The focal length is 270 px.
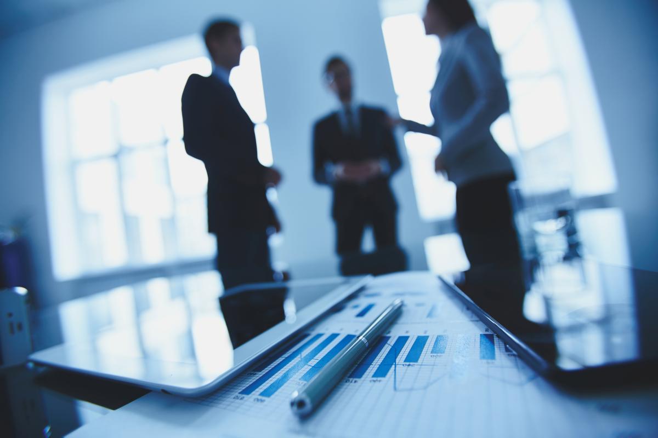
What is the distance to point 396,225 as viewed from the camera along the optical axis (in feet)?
4.65

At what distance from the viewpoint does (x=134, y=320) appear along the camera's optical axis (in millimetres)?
435

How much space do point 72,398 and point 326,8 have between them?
128 inches

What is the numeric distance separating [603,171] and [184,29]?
4.43 m

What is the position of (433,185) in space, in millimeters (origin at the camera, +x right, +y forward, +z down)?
(1056, 2758, -341)

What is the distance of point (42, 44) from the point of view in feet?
10.9

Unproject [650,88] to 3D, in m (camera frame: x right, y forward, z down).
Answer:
(2.50, 2.13, -1.02)

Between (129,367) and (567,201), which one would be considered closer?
(129,367)

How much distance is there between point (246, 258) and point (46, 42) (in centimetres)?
443

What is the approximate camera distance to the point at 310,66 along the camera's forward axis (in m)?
2.70

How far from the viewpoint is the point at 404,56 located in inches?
107

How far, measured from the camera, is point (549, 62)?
9.16 ft

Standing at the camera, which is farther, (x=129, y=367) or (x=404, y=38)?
(x=404, y=38)

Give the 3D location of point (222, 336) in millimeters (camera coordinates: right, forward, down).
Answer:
(-105, 269, 117)

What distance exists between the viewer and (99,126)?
3.47m

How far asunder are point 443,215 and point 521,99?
1594 mm

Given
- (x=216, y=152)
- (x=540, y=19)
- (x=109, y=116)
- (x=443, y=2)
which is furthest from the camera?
(x=109, y=116)

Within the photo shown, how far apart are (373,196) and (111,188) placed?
357 centimetres

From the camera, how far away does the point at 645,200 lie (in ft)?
3.59

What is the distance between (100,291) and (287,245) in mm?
2418

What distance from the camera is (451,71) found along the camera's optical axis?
36.1 inches

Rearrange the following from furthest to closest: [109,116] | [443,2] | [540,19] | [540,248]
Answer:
[109,116], [540,19], [443,2], [540,248]
